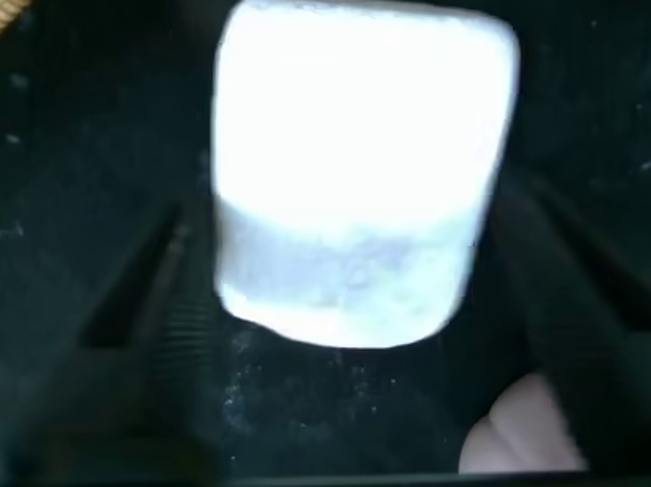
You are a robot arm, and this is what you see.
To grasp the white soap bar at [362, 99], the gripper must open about 6.0 centimetres.
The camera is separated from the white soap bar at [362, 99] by 10.0 centimetres.
